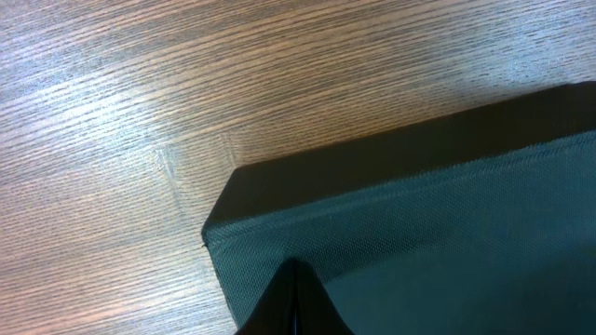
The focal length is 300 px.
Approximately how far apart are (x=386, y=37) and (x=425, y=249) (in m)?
0.113

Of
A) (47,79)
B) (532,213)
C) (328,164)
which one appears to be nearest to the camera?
(532,213)

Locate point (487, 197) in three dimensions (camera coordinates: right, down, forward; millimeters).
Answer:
(59, 9, 93)

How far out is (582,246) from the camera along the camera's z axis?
0.100m

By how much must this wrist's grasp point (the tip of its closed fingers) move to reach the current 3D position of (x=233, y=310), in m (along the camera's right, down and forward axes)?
(-0.021, 0.014, 0.005)

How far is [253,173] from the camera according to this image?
148 millimetres

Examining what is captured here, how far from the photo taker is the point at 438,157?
0.332 ft

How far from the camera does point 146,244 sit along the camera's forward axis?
0.180 metres

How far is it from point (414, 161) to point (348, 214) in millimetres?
33

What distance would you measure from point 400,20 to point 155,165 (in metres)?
0.153

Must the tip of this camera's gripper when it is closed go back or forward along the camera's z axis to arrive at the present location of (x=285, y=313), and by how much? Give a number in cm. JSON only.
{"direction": "back", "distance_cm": 3.0}

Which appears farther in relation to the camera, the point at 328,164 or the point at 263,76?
the point at 263,76

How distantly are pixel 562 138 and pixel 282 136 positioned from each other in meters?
0.118

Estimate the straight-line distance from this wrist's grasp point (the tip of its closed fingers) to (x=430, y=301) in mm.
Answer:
49

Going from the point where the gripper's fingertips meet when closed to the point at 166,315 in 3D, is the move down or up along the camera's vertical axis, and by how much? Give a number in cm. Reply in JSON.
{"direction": "down", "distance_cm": 6.2}

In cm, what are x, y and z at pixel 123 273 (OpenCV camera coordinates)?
(-10.7, 6.4, 18.4)

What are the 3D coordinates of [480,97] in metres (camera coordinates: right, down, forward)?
(0.103, -0.040, 0.169)

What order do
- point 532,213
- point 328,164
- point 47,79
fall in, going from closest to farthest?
point 532,213 → point 328,164 → point 47,79

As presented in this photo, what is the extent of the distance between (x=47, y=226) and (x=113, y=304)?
0.203 feet

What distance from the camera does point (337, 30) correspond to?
0.156 meters

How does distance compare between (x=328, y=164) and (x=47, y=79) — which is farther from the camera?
(x=47, y=79)

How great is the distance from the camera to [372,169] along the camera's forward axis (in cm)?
10.8

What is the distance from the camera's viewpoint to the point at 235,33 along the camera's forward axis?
0.502 feet

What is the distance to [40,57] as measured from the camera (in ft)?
0.493

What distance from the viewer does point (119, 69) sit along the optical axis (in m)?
0.154

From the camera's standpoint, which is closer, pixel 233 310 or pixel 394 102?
pixel 233 310

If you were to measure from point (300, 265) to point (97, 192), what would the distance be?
0.141 m
